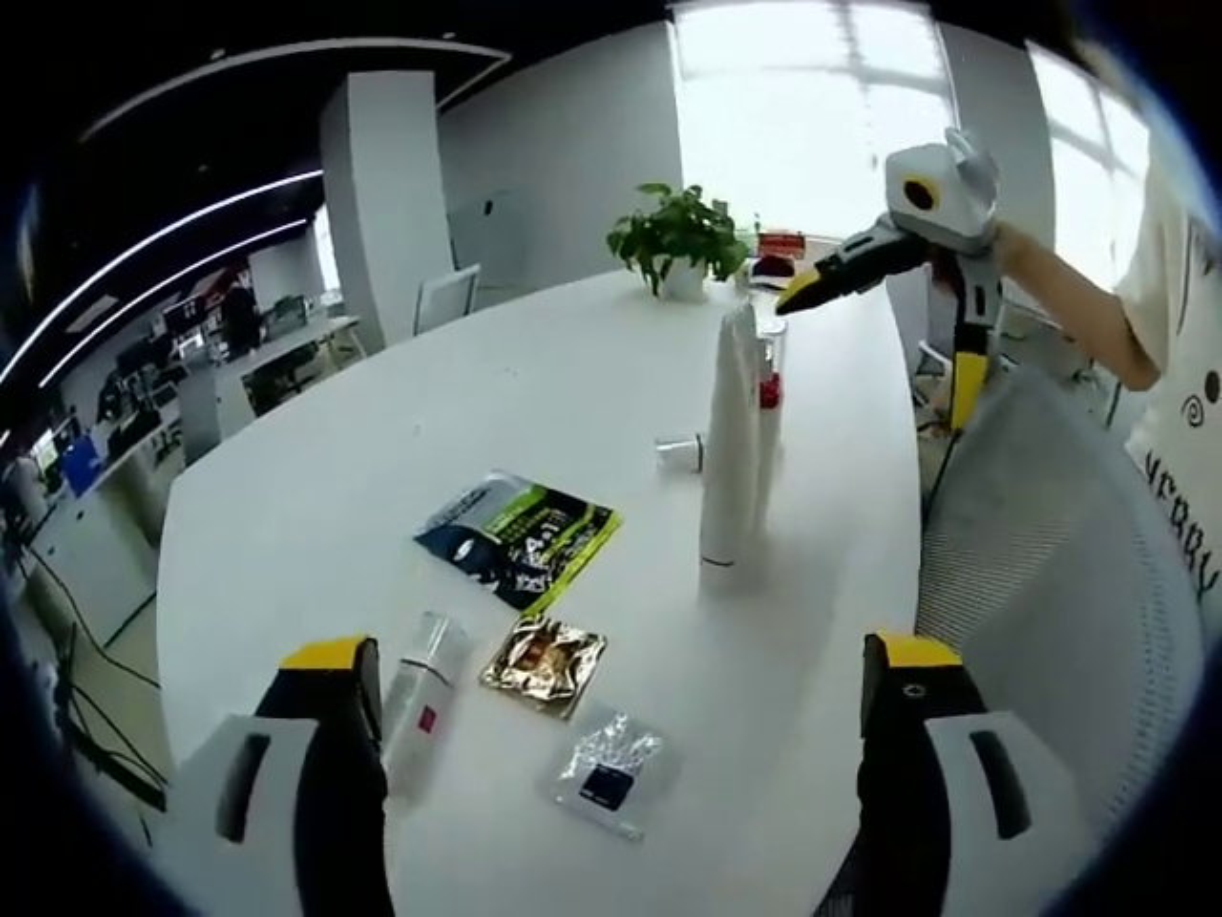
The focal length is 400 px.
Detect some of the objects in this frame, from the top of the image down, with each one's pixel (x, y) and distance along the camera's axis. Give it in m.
green potted plant: [686, 237], 0.913 m
white chair: [447, 298], 1.216 m
tall white bottle: [730, 486], 0.206 m
gold foil packet: [547, 663], 0.223 m
white cylindrical tube: [417, 703], 0.175 m
clear plastic packet: [613, 768], 0.165 m

